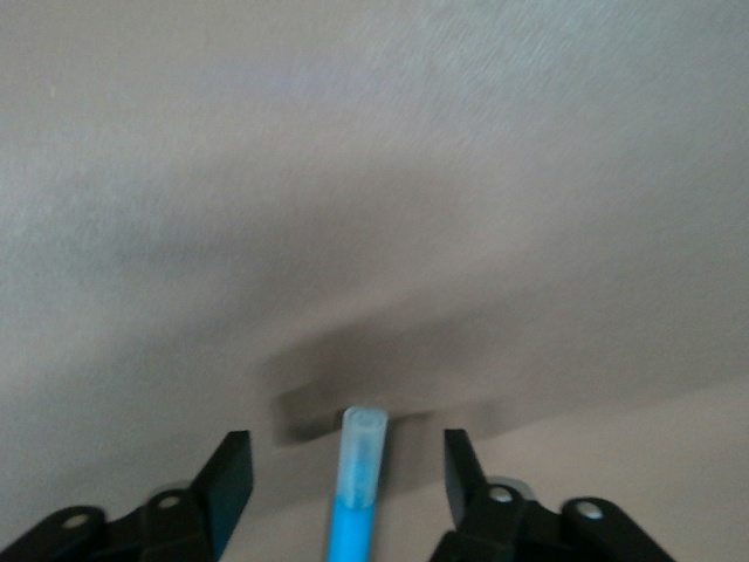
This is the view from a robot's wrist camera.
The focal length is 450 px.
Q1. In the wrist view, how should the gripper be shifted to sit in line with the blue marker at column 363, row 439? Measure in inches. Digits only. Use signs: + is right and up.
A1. [+0.2, +0.1]

